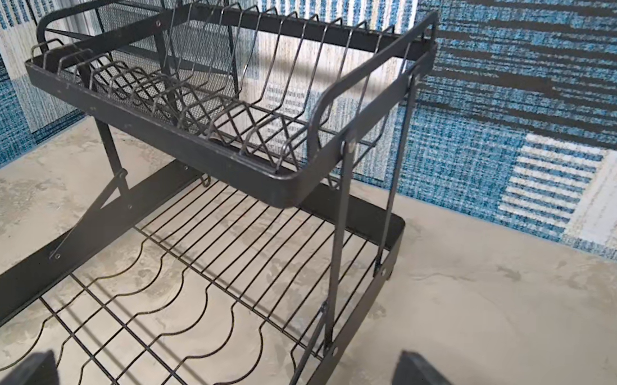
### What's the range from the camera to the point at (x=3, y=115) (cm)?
About 60.9 cm.

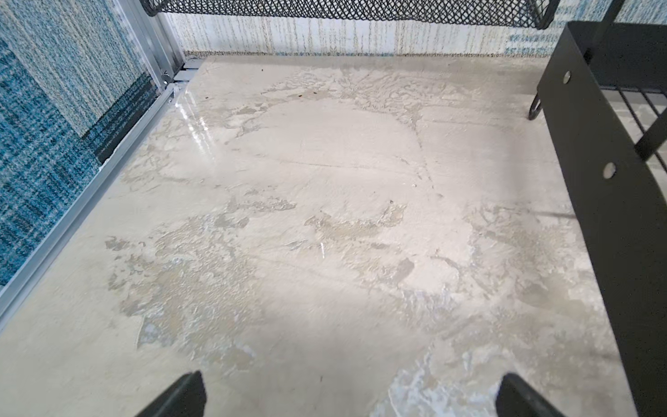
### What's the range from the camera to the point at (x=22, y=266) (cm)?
About 27.7 cm.

